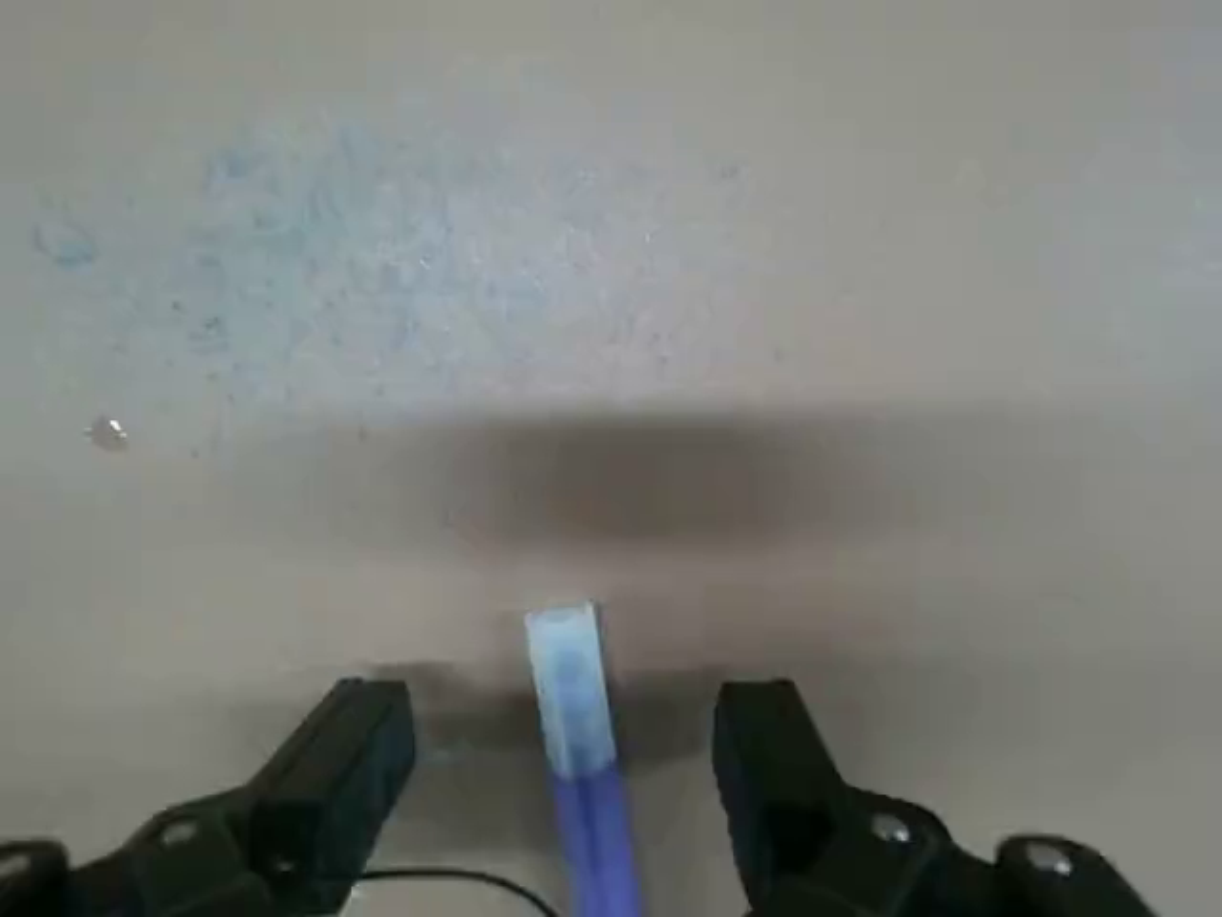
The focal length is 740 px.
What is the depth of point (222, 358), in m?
0.159
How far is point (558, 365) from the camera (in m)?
0.159
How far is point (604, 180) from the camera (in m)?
0.155
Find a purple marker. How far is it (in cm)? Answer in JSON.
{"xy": [562, 635], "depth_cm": 16.3}
